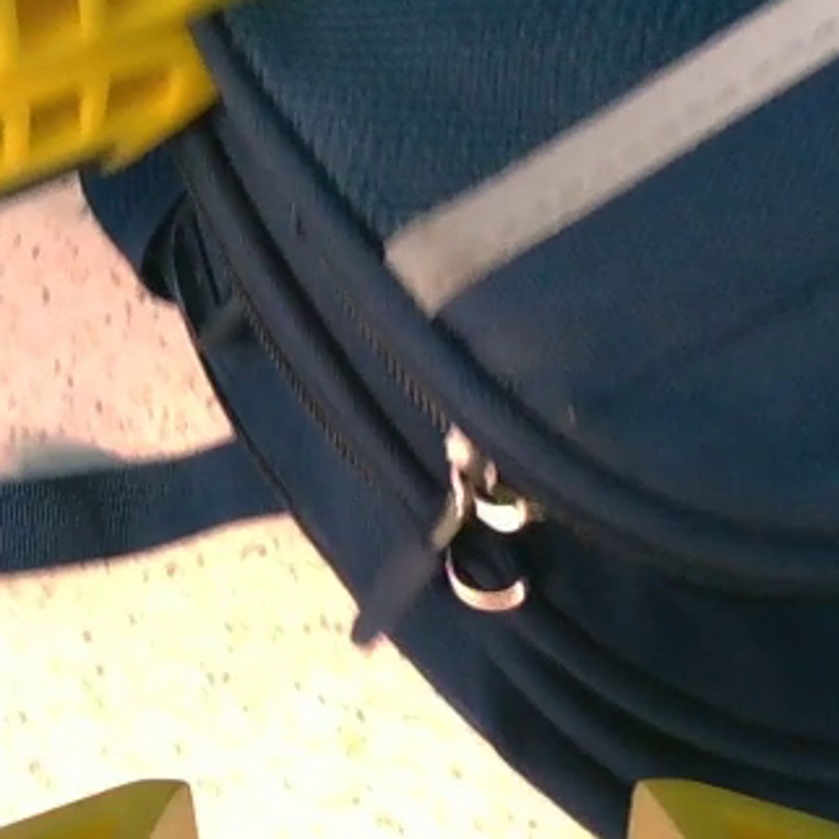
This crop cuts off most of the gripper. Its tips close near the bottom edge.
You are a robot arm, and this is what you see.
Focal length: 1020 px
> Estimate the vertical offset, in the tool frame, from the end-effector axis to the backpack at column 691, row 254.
1.8 in up
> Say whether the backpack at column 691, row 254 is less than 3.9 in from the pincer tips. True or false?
true
